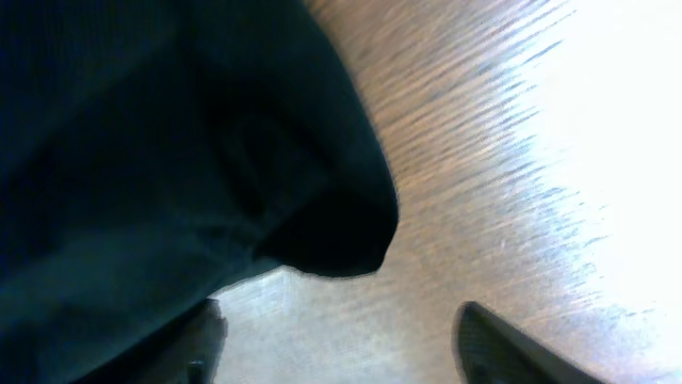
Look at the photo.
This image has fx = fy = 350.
Question: Does the TCP fall short of the dark fabric at (195, 174) after 3.4 cm along its heading? Answer in JSON.
Answer: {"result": false}

Question: To get the tool pointing straight at the dark fabric at (195, 174), which way do I go and by how much (centimetres)? Answer in JSON. Positive means right and down.
Answer: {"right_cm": -4.0, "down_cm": -3.5}

